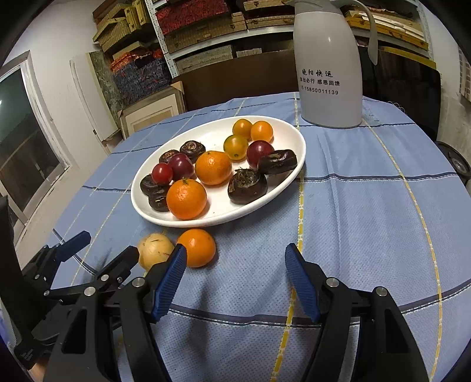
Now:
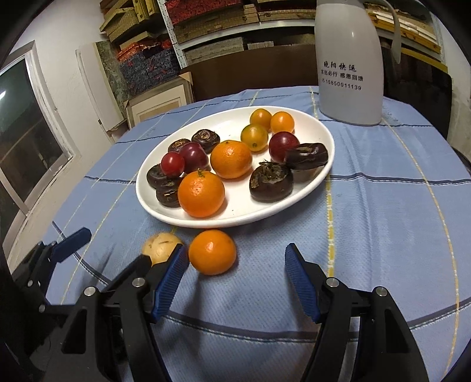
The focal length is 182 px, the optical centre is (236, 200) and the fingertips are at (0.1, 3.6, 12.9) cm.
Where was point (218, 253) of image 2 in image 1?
[199, 248]
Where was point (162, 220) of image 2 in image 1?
[153, 222]
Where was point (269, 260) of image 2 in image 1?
[244, 254]
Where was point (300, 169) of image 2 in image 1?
[271, 173]
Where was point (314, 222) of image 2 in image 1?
[286, 220]
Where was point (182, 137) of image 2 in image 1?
[171, 148]
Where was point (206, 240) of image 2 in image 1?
[189, 237]
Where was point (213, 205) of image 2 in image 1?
[197, 208]
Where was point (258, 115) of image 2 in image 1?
[240, 125]
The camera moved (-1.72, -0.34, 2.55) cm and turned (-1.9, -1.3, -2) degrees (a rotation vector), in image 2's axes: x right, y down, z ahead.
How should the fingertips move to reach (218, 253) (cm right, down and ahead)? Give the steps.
In image 1: (199, 248)
Lens distortion: too large to triangulate
Estimated depth ≈ 12.9 cm
Right of the camera = (x - centre x) × depth / focal length = (218 - 236) × 12.9 / 182 = -1.3 cm
Down from the camera = (y - centre y) × depth / focal length = (253 - 200) × 12.9 / 182 = 3.8 cm
Offset = (right, down, depth) - fingertips = (-1.3, 3.8, 12.9) - (0.1, 3.6, 12.9) = (-1.4, 0.2, 0.0) cm
Would closing now pinch that exact spot? yes
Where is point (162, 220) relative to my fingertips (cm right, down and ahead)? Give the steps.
In image 1: (153, 222)
Lens distortion: small
With the camera's turn undone = (153, 222) rotated by (1.9, 1.3, 2) degrees = (158, 213)
Shift in y = 213 - 220 = -7 px, too small to triangulate
Estimated depth ≈ 15.3 cm
Right of the camera ≈ -6.7 cm
Down from the camera ≈ 1.8 cm
Offset = (right, down, depth) - fingertips = (-6.7, 1.8, 15.3) - (0.1, 3.6, 12.9) = (-6.8, -1.8, 2.4) cm
Would closing now pinch that exact spot? no
